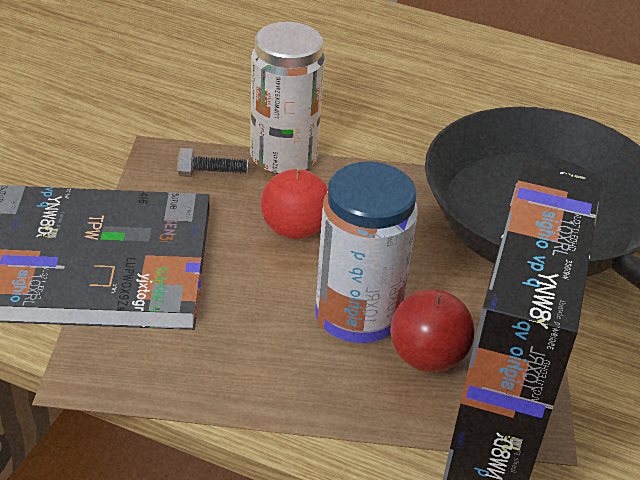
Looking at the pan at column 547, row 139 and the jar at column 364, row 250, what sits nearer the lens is the jar.
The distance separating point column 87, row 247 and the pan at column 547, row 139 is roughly 49.3 cm.
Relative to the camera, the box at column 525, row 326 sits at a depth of 62.8 cm.
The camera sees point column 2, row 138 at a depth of 106.4 cm.
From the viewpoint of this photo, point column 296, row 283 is 92.7 cm away.
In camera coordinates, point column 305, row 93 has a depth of 97.8 cm.
